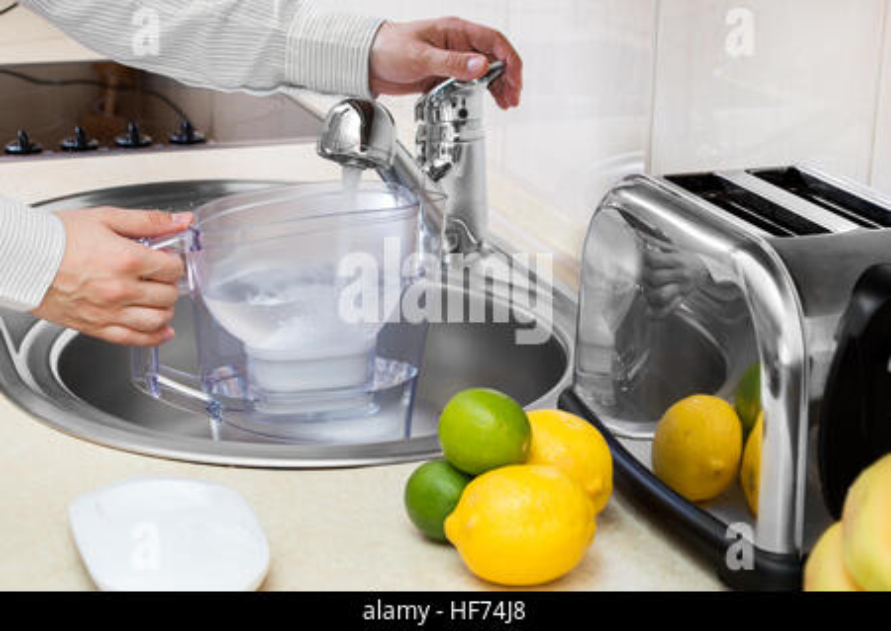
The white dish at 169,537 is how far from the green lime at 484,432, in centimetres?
18.6 cm.
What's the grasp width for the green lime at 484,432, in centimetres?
5.1 cm.
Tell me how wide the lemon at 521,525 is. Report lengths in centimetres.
6.6 cm.
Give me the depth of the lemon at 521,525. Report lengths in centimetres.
100.0 cm.
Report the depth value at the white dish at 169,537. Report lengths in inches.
40.0 in.
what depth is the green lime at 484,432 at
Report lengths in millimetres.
1044 mm.
